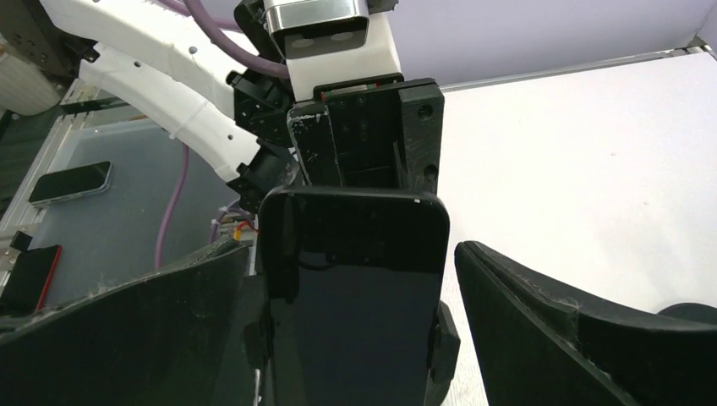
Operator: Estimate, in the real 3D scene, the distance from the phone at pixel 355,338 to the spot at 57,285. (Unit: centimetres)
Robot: 66.1
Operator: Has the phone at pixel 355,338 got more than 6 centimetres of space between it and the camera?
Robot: Yes.
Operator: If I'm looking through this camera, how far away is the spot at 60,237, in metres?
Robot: 0.637
